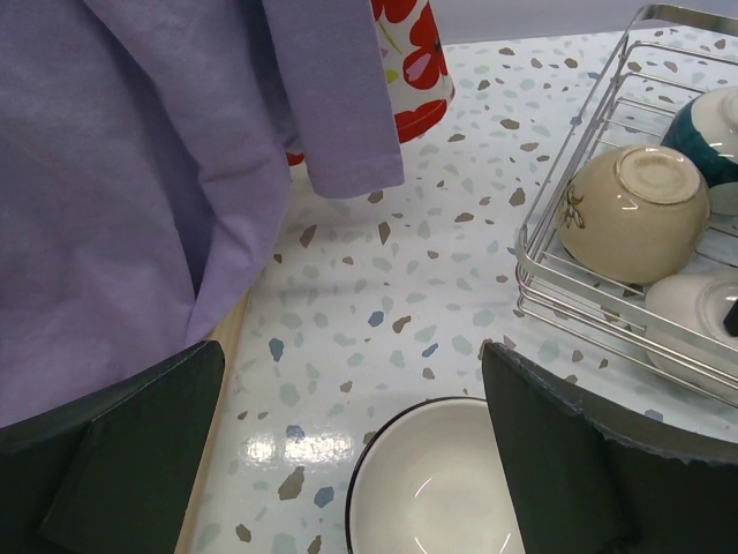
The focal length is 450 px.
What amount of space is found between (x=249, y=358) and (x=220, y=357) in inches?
9.53

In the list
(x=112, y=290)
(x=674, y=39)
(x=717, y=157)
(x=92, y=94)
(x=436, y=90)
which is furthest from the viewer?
(x=674, y=39)

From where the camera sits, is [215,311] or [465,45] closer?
[215,311]

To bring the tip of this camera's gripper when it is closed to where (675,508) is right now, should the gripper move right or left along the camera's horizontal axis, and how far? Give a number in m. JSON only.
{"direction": "right", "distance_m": 0.046}

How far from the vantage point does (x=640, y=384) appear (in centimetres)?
34.5

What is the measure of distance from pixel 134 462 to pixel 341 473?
262 millimetres

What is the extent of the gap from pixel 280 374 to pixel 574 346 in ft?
0.794

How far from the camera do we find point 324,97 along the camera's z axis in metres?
0.244

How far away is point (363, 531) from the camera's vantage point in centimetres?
22.7

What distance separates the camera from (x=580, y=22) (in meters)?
0.575

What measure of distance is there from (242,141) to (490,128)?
0.322 meters

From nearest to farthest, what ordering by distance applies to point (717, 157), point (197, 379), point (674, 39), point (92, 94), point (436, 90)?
point (197, 379), point (92, 94), point (436, 90), point (717, 157), point (674, 39)

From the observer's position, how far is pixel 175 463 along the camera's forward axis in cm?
11.3

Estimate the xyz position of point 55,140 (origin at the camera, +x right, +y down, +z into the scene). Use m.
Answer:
(-0.159, -0.070, 0.221)

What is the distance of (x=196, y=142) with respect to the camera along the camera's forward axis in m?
0.249

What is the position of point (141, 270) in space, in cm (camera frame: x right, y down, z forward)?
(-15.9, -0.7, 30.2)

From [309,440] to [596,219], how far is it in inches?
10.91

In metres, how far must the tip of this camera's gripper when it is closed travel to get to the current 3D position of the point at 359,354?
0.230

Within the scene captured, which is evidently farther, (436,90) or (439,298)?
(439,298)

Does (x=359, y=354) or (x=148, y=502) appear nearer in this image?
(x=148, y=502)

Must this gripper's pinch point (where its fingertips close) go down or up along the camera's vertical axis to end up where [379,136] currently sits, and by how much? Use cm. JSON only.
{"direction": "up", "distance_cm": 11.1}

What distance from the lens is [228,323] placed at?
366 mm

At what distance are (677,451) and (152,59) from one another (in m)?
0.241

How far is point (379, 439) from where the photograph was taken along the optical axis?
0.243 m

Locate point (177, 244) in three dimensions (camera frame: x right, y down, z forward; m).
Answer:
(-0.131, -0.024, 0.293)

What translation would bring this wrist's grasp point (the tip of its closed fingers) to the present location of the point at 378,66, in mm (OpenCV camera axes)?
(9, -135, 84)

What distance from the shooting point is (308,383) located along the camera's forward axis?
14.43 inches
